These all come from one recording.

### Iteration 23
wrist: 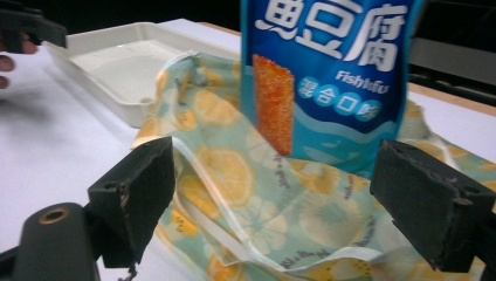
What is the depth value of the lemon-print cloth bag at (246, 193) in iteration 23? 18.0 centimetres

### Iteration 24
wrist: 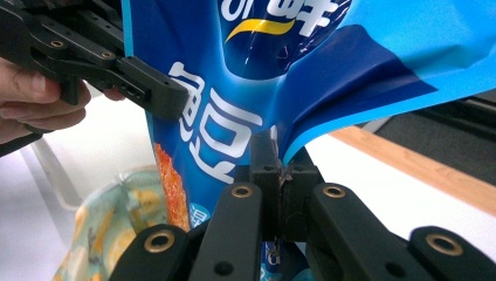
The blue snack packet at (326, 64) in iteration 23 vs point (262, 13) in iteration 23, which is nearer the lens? the blue snack packet at (326, 64) in iteration 23
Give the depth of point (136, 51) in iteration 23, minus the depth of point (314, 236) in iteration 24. 43.9 centimetres

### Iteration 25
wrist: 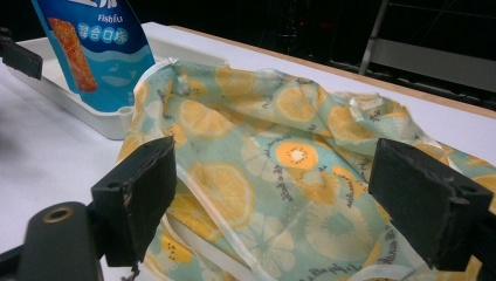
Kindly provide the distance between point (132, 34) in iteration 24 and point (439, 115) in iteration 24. 194.6 centimetres
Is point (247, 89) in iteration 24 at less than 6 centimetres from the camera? no
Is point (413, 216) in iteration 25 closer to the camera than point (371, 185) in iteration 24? yes
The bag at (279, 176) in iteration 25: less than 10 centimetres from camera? no
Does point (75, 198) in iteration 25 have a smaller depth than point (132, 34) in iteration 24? no
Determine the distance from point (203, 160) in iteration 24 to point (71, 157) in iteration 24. 35.2 centimetres
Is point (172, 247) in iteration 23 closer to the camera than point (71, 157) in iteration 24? yes
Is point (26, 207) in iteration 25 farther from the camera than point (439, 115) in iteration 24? no
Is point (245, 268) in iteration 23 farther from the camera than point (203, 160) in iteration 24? yes
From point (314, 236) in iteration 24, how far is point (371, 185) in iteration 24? 30.7 centimetres
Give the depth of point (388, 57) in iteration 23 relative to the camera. 14.4 centimetres
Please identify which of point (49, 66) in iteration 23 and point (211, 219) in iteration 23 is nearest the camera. point (211, 219) in iteration 23
